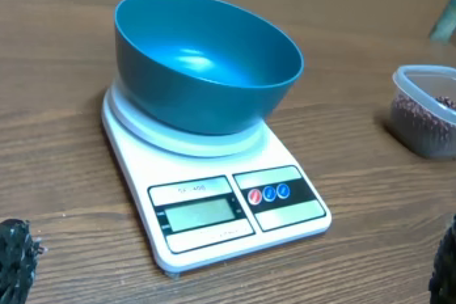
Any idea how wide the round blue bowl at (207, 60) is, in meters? I'd say 0.133 m.
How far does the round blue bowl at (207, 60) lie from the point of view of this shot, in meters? It's roughly 0.446 m from the lens.
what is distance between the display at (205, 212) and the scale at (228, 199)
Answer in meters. Roughly 0.024 m.
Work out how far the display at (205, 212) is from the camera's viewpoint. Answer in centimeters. 30.8 cm, roughly.
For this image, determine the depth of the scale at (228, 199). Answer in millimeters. The depth is 325 mm.
